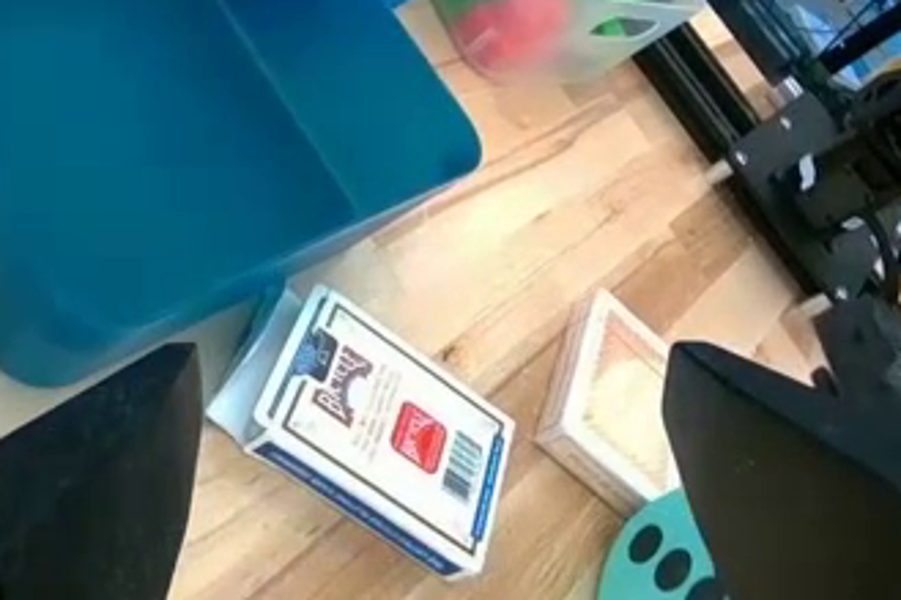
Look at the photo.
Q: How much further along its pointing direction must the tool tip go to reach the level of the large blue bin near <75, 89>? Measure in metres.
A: roughly 0.231 m
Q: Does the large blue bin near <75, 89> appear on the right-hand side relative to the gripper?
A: no
